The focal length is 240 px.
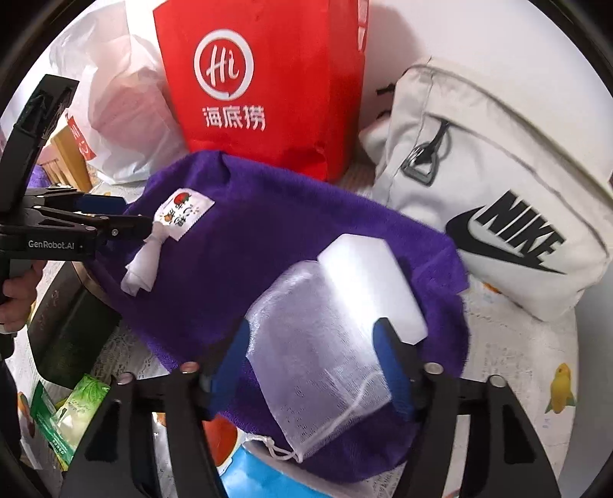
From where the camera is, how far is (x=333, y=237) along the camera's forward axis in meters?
0.224

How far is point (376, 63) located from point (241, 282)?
1.013 ft

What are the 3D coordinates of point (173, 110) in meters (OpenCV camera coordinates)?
(-0.223, -0.244, 0.277)

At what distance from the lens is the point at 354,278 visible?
15.8 centimetres

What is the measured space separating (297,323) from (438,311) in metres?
0.100

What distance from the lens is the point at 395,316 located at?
14.3 cm

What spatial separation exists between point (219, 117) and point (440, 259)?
10.78 inches

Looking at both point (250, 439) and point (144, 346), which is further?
point (144, 346)

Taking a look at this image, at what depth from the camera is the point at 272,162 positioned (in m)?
0.247

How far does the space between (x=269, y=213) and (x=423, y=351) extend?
197mm

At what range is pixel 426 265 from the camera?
176mm

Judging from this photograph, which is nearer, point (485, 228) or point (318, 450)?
point (318, 450)

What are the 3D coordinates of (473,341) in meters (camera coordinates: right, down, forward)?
(0.146, 0.073, 0.167)

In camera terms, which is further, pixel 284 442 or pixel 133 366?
pixel 133 366

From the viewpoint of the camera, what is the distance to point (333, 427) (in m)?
0.109

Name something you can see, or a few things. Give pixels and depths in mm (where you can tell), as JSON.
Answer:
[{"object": "green packet", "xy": [77, 414]}, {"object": "beige Nike backpack", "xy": [498, 172], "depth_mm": 137}, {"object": "dark box", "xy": [65, 326]}, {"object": "knotted white cloth", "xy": [142, 264], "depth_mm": 192}, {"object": "white mesh bag", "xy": [318, 345]}, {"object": "printed sachet", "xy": [186, 215], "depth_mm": 243}]

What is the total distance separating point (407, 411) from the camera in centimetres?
6.2

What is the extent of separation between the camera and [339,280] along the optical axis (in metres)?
0.164
